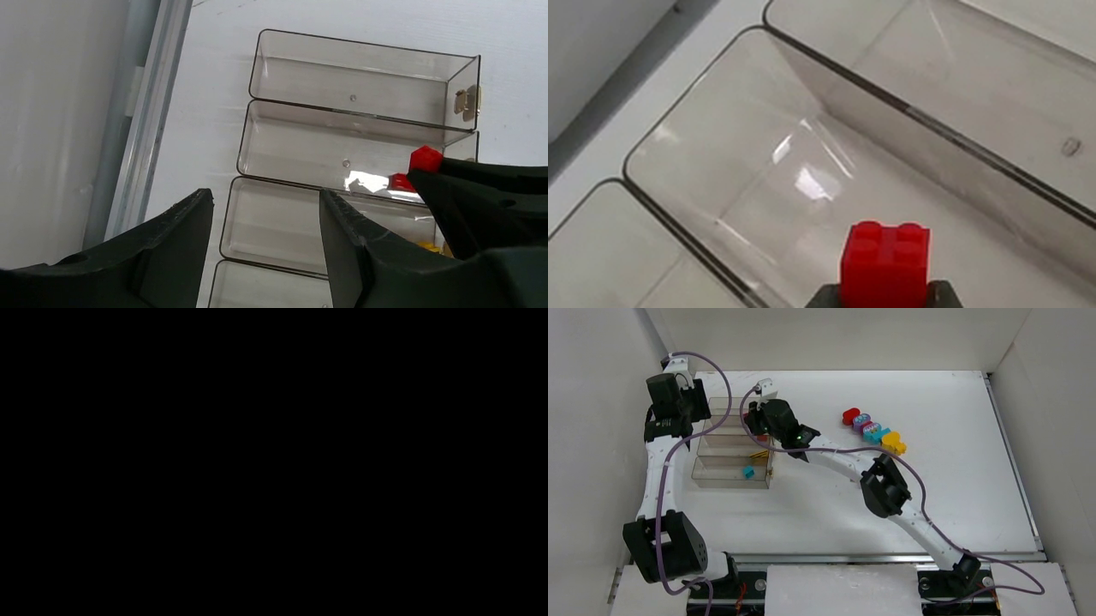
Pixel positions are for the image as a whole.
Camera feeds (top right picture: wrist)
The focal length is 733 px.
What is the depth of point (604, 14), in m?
0.47
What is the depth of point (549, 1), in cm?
43.2
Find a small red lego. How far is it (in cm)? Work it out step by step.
Position in the image: (884, 282)
Edges: (839, 286), (926, 290)
Span in the image = √((926 - 839)² + (290 - 286)²) = 87 px
Real span ≈ 1.6 cm
Distance from the camera = focal length × real span / span in the image = 733 × 1.6 / 87 = 13.5 cm
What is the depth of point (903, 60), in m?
0.33
